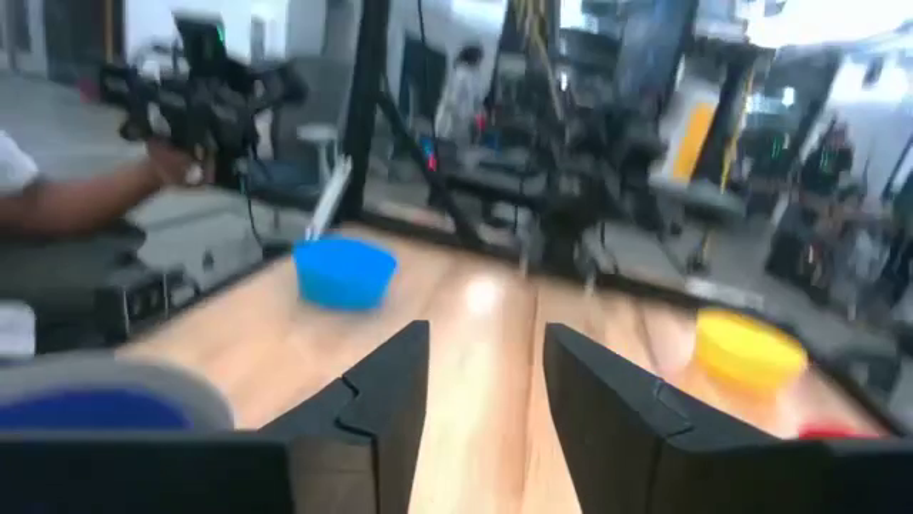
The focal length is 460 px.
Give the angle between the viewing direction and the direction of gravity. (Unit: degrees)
approximately 70 deg
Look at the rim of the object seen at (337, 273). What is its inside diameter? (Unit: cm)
approximately 10.4 cm
